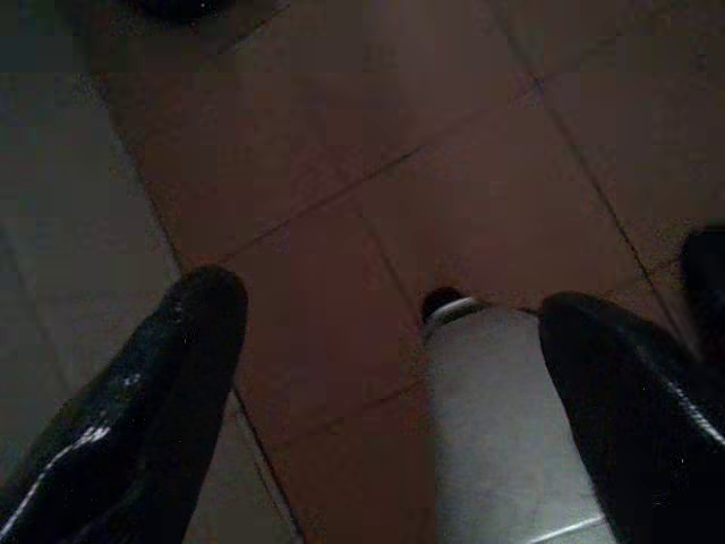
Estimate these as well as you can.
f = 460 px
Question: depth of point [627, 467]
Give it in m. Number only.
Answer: 0.072

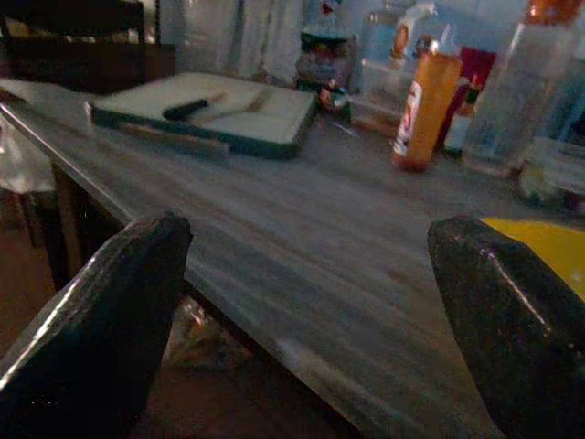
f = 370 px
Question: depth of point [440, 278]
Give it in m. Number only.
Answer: 0.093

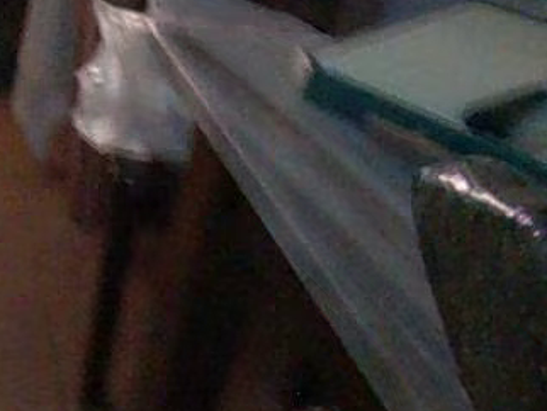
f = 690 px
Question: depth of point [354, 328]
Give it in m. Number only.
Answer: 0.257

